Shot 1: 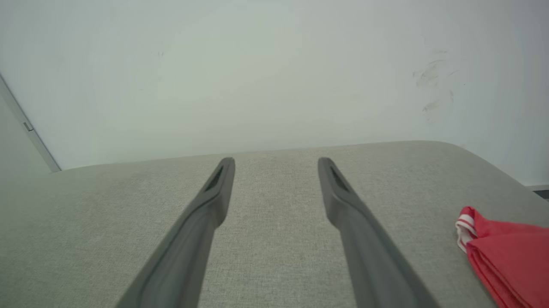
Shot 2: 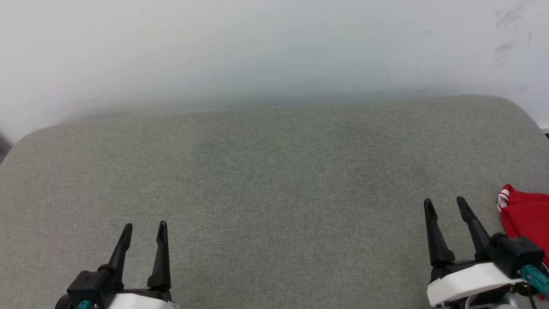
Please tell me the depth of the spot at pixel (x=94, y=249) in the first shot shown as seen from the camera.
about 276 mm

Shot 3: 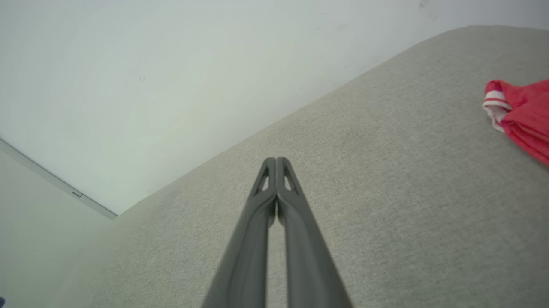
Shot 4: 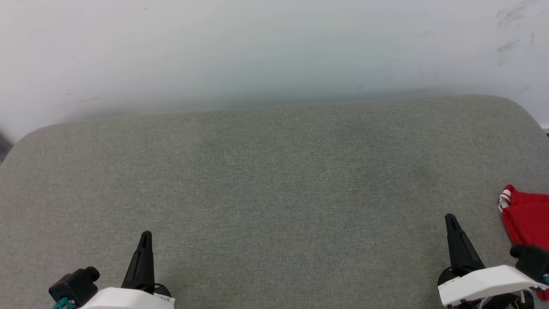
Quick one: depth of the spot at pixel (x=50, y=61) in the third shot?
about 590 mm

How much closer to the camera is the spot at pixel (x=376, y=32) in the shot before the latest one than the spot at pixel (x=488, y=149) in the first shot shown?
86 mm

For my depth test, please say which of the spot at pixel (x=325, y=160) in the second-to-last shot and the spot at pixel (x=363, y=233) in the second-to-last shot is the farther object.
the spot at pixel (x=325, y=160) in the second-to-last shot

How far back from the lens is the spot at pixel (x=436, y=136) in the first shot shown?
about 614 mm

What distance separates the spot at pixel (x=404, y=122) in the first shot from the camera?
about 608 mm

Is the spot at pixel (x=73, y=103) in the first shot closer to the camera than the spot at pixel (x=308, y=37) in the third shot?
no

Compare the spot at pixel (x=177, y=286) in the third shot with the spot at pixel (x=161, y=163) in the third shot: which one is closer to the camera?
the spot at pixel (x=177, y=286) in the third shot

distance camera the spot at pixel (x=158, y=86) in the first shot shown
about 647 mm

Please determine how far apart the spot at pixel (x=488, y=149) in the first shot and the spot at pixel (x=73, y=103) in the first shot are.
about 1374 mm

